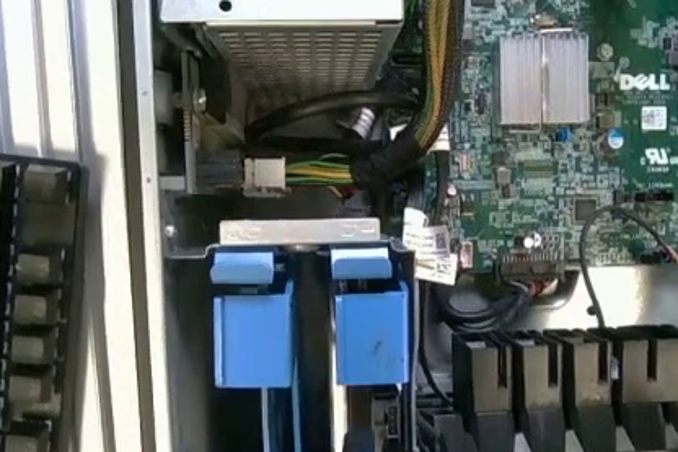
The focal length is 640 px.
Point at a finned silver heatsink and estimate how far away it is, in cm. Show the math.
Pixel: (545, 67)
Edges: (544, 31), (544, 124)
Apparent size = 124 - 31 = 93 px
Actual size ≈ 4.5 cm
Distance from the camera = focal length × actual size / apparent size = 640 × 4.5 / 93 = 31.0 cm
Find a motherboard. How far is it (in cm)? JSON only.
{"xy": [660, 106], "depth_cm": 32.4}
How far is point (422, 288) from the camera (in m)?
0.325
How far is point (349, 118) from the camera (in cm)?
31.5
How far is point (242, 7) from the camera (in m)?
0.164
